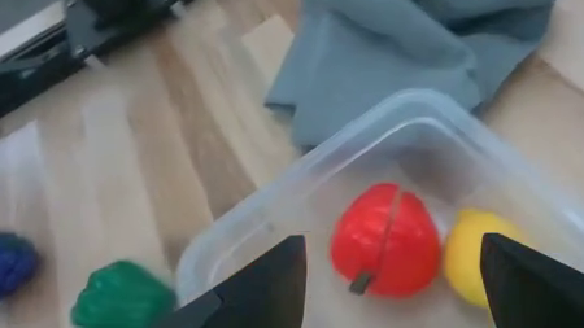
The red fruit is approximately 5 cm in width.
